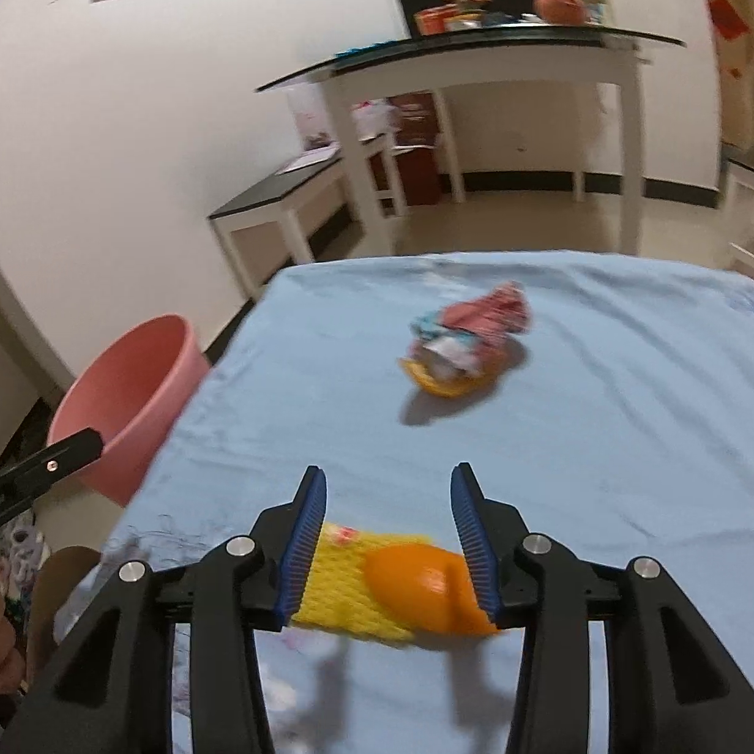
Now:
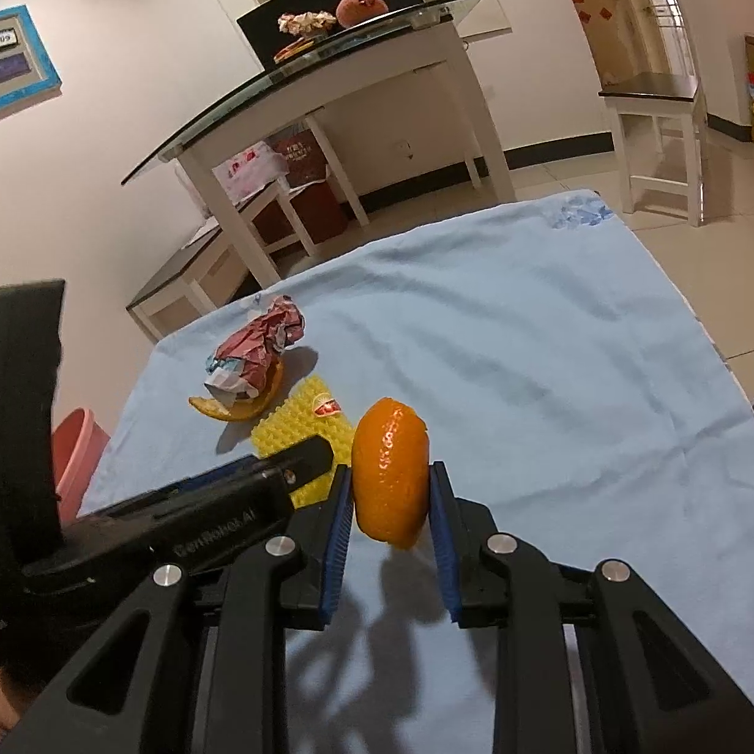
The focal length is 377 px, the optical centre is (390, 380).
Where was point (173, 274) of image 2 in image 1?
[271, 197]
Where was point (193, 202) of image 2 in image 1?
[297, 129]
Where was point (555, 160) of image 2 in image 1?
[656, 198]
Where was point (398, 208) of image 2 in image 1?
[496, 196]
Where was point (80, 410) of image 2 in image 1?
[175, 319]
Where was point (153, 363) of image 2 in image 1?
[282, 293]
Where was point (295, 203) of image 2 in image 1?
[399, 161]
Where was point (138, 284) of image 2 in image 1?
[224, 196]
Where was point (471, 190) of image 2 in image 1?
[572, 201]
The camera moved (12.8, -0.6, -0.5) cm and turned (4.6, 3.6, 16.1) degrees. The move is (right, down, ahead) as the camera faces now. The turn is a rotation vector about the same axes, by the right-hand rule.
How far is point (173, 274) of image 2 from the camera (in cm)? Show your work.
Same point in image 1: (271, 197)
Lens distortion: too large to triangulate
Estimated depth: about 98.5 cm
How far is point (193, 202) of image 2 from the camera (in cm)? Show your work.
Same point in image 1: (297, 129)
Lens distortion: too large to triangulate
Estimated depth: about 140.8 cm
